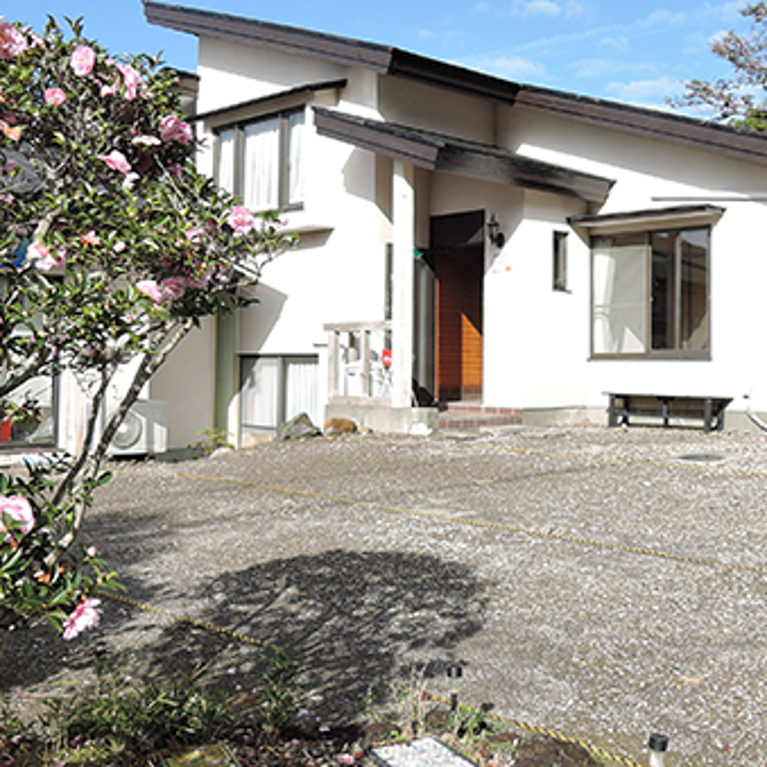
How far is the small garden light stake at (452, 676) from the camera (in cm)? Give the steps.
Edges: (457, 662), (454, 712)
Actual size ≈ 17.5 cm
Size in the image = √((457 − 454)² + (712 − 662)²) = 50 px
Focal length ≈ 950 px
Distance = focal length × actual size / size in the image = 950 × 17.5 / 50 = 332.5 cm
